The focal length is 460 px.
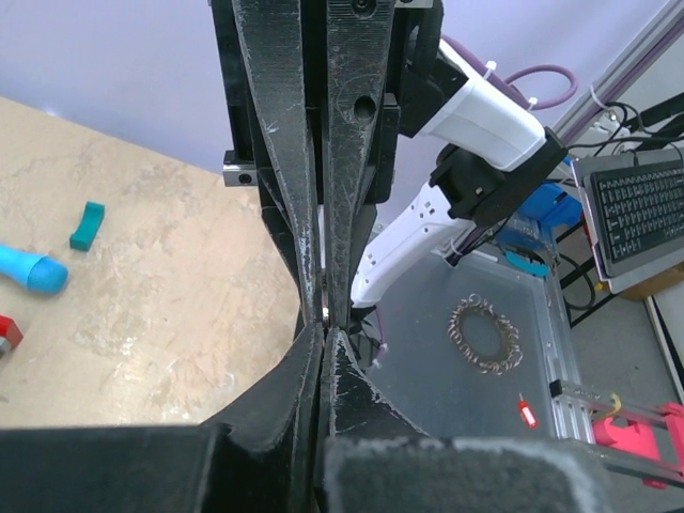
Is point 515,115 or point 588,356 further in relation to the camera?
point 588,356

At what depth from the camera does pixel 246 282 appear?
76.6 centimetres

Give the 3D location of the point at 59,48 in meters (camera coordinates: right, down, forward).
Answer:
(-0.460, -0.338, 0.749)

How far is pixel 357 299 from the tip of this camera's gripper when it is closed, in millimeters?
478

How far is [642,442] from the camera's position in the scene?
2.897 ft

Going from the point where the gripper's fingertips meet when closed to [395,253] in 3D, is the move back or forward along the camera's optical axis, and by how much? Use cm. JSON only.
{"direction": "forward", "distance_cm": 42.7}

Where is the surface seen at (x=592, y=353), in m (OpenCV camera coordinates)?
(1.253, 0.483, 2.257)

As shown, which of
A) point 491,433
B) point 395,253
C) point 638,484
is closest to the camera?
point 395,253

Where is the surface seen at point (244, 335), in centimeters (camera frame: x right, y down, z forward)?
(-15.1, 12.1, 71.1)

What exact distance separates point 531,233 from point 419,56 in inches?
38.79

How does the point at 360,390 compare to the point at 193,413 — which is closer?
the point at 360,390

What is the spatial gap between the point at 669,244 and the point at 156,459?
882mm

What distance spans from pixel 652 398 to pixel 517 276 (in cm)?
179.6

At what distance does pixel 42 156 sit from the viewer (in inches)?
29.78

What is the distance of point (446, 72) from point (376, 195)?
14.1 cm

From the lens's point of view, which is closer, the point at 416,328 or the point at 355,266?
the point at 355,266

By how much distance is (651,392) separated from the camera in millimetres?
2258

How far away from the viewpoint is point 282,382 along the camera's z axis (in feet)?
0.32

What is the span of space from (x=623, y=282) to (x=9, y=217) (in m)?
0.89

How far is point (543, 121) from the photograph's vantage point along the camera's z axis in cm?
73.5

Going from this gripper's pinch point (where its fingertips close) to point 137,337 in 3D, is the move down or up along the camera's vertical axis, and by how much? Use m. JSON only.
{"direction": "down", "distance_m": 0.088}

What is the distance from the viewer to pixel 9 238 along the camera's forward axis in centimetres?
65.8

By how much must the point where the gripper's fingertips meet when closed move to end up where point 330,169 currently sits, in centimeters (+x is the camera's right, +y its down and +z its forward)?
(0.2, -5.5, 0.9)

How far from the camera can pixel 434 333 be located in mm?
844

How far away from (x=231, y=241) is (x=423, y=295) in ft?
1.23

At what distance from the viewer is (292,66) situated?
6.03 inches

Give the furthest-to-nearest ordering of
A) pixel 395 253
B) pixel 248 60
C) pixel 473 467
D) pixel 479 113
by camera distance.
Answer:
pixel 395 253 > pixel 479 113 > pixel 248 60 > pixel 473 467
